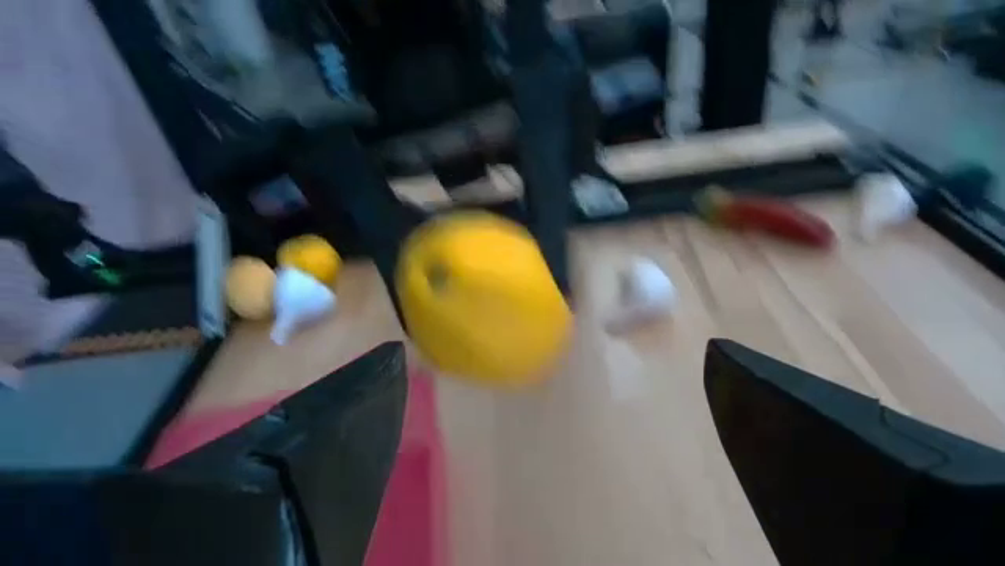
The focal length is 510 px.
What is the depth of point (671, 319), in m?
0.449
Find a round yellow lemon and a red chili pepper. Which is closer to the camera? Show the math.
Round yellow lemon: pixel (487, 315), depth ≈ 13.3 cm
Red chili pepper: pixel (762, 214), depth ≈ 51.6 cm
Comparison: 13.3 < 51.6
Closer to the camera: round yellow lemon
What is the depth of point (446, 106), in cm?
19.6
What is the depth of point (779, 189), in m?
0.569
